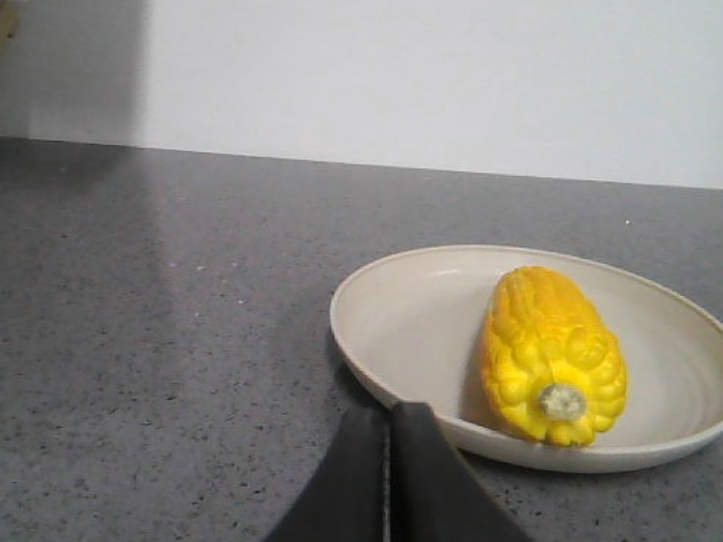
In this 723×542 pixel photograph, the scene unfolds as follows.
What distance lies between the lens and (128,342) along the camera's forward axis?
360 mm

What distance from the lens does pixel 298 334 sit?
37.7cm

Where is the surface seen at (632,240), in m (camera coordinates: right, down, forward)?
(0.202, -0.022, 0.537)

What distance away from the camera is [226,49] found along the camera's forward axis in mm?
659

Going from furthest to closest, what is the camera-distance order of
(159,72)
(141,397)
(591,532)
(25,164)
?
1. (159,72)
2. (25,164)
3. (141,397)
4. (591,532)

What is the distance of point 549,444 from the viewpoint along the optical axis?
27.3 centimetres

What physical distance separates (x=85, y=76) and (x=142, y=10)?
3.27 inches

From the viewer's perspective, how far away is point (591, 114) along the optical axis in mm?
666

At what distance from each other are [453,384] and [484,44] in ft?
1.36

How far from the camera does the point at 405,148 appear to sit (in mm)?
688

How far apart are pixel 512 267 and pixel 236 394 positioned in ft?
0.64

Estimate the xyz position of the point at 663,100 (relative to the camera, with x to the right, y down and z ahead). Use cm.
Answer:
(27.6, -15.6, 65.8)

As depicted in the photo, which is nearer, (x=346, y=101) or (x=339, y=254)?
(x=339, y=254)

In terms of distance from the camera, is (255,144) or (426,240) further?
(255,144)

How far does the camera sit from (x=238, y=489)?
0.873ft

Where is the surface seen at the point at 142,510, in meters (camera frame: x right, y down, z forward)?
(-0.076, 0.083, 0.254)

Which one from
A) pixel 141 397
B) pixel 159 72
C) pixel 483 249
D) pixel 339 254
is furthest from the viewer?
pixel 159 72

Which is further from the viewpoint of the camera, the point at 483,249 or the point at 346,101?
the point at 346,101

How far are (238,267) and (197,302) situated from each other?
0.181 feet

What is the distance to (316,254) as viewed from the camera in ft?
1.58

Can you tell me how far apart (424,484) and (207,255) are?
1.313 feet

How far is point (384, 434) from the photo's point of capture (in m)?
0.10

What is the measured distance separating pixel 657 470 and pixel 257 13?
517 millimetres
